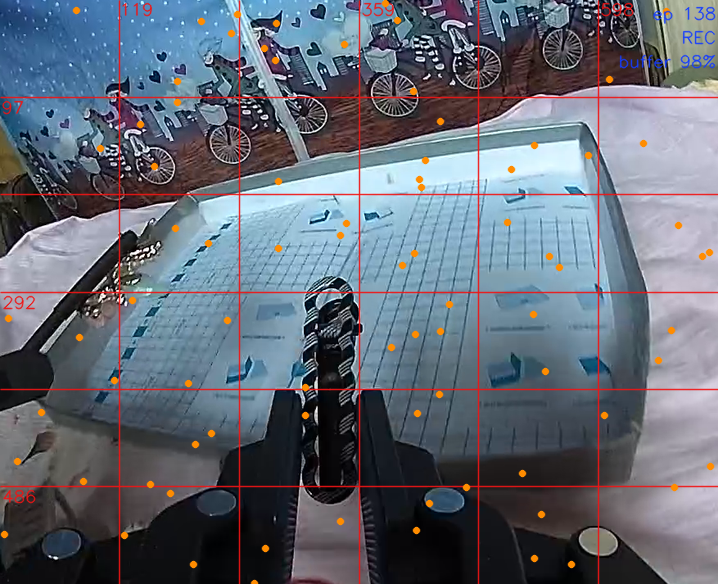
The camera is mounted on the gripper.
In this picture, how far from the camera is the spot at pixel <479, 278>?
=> Along the camera's viewing axis, the spot at pixel <479, 278> is 27.4 centimeters out.
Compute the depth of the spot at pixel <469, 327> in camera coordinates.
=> Looking through the camera, the spot at pixel <469, 327> is about 24.9 centimeters away.
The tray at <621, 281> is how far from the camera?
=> In camera coordinates, the tray at <621, 281> has a depth of 21.4 centimeters.
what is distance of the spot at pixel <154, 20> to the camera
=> From where the picture was taken, the spot at pixel <154, 20> is about 85.7 centimeters away.
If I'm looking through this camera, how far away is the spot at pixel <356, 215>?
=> In camera coordinates, the spot at pixel <356, 215> has a depth of 36.7 centimeters.
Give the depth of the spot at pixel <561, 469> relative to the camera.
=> From the viewpoint of this photo, the spot at pixel <561, 469> is 15.4 centimeters away.
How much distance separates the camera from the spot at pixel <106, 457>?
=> Along the camera's viewing axis, the spot at pixel <106, 457> is 26.0 centimeters out.
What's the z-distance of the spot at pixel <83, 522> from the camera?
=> In this image, the depth of the spot at pixel <83, 522> is roughly 22.4 centimeters.
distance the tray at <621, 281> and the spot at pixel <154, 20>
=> Between the tray at <621, 281> and the spot at pixel <154, 20>, the distance is 100.1 centimeters.
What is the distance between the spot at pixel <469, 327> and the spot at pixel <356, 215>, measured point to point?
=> Taking depth into account, the spot at pixel <469, 327> and the spot at pixel <356, 215> are 15.0 centimeters apart.
